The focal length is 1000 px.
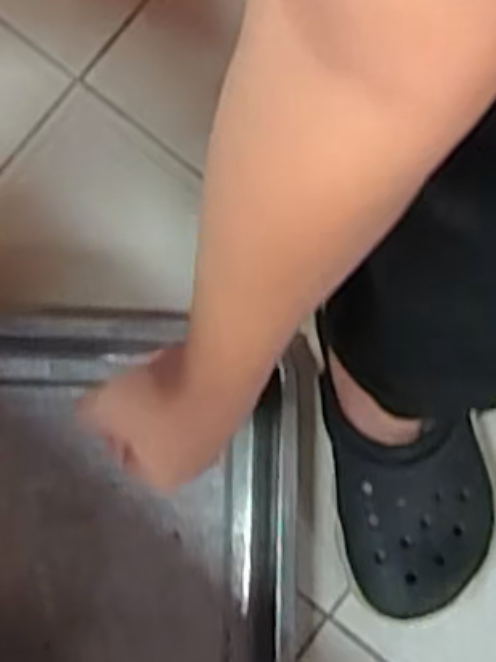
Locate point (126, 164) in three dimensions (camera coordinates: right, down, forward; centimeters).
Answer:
(-9.5, -12.9, 76.4)

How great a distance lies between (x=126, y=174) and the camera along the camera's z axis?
764 millimetres

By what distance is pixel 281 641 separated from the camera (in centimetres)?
68.0

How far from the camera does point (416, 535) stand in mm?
696

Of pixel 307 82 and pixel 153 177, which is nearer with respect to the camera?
pixel 307 82

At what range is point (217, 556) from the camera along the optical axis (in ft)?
2.387

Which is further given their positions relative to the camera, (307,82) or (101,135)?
(101,135)

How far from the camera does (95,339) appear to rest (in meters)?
0.741

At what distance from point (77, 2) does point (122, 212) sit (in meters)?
0.175

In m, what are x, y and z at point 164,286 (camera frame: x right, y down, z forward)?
(-0.064, -0.034, 0.753)

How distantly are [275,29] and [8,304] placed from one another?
19.73 inches

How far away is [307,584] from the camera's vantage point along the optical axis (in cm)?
73.2

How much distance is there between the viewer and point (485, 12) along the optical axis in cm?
23.9

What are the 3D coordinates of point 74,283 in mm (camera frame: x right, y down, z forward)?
(-132, -36, 750)

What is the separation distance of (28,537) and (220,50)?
0.397m

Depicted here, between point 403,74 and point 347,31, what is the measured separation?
1.8cm

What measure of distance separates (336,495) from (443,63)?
0.500 metres

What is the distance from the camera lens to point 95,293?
75.0cm

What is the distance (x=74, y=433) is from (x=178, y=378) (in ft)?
0.920

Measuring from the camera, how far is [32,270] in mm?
748
